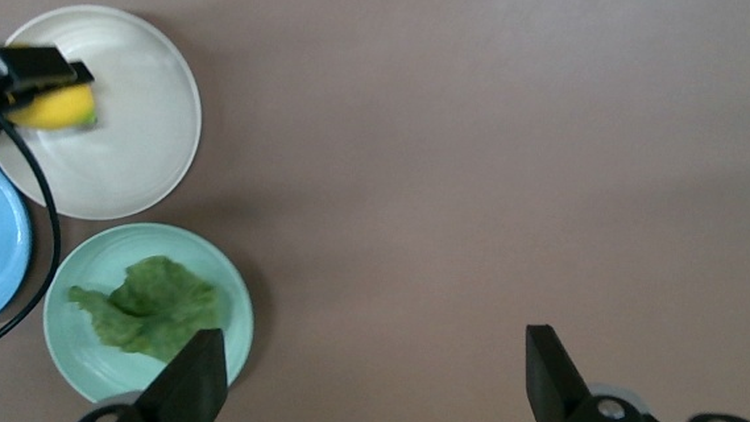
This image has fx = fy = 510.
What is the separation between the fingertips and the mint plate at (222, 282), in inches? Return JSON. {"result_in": 15.0}
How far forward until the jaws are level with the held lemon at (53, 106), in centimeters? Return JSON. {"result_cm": 28.2}
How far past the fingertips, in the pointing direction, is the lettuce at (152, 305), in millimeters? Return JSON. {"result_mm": 325}
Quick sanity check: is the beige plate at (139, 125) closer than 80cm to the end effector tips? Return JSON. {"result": true}
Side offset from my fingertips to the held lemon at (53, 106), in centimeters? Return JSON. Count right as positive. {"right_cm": -29.5}
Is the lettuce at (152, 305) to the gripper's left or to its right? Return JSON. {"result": "left"}
